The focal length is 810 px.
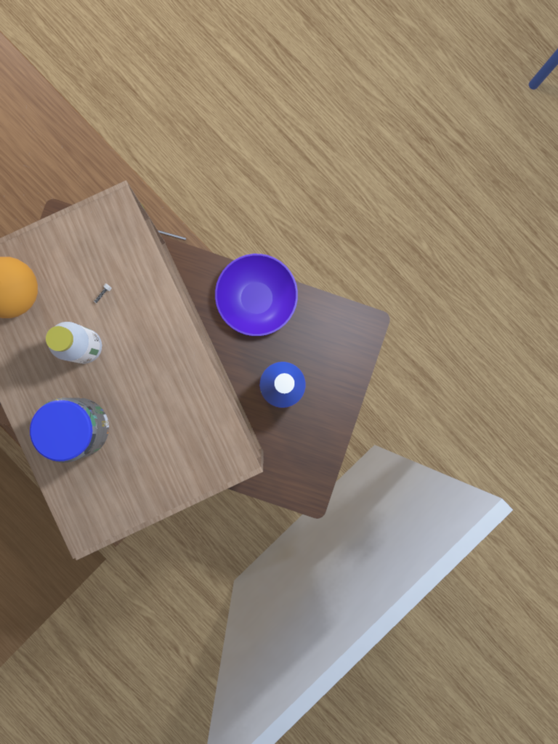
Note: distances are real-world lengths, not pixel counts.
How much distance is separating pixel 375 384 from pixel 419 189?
0.56 meters

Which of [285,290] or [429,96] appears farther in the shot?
[429,96]

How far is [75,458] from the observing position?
3.311 ft

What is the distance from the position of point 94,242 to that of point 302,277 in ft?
3.89

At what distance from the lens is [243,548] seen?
7.285ft

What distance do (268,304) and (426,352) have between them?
837 millimetres

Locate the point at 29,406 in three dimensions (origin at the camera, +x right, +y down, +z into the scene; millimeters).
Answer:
(-339, 47, 1101)

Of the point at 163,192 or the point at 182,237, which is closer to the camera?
the point at 182,237

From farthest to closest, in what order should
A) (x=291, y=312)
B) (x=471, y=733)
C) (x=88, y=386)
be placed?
(x=471, y=733) > (x=291, y=312) > (x=88, y=386)

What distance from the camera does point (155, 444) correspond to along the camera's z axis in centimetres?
110.2

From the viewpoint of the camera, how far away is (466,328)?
7.387 ft

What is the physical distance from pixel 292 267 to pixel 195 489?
48.84 inches

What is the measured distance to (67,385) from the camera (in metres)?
1.10

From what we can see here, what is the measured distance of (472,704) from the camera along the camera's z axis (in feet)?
7.28

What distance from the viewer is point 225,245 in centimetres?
224.7

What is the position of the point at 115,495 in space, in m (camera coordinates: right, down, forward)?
(-0.222, 0.168, 1.099)

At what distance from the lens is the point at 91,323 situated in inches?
43.54
